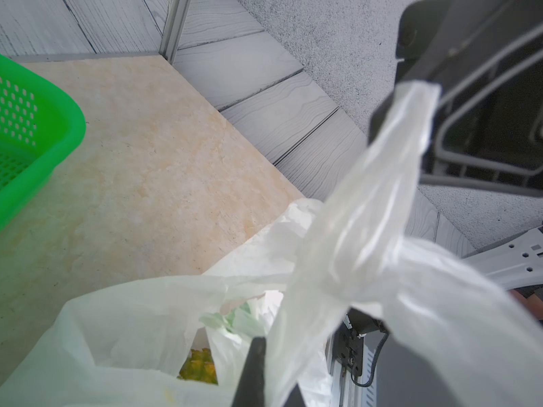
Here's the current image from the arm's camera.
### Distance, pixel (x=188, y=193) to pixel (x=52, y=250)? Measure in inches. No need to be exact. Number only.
8

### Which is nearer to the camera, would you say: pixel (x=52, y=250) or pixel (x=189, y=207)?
pixel (x=52, y=250)

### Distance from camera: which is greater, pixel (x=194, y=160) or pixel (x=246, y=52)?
pixel (x=246, y=52)

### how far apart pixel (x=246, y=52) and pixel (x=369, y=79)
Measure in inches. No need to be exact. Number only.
12

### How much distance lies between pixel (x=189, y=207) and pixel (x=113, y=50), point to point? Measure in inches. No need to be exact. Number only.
16

